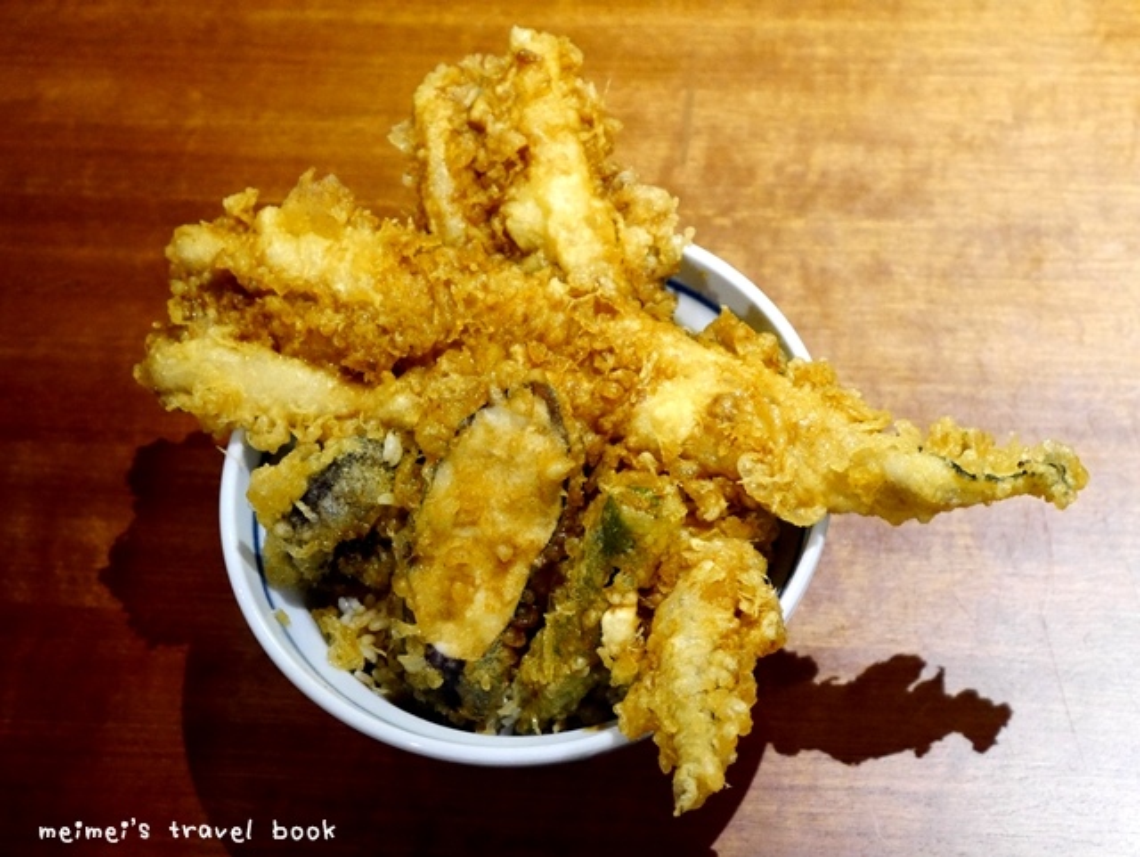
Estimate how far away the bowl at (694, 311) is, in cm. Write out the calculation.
Opposite edges: (232, 595), (811, 356)
Real size ≈ 16.4 cm
Size in pixels = √((811 - 232)² + (595 - 356)²) = 626 px
Focal length ≈ 2760 px
Distance = focal length × real size / size in pixels = 2760 × 16.4 / 626 = 72.3 cm
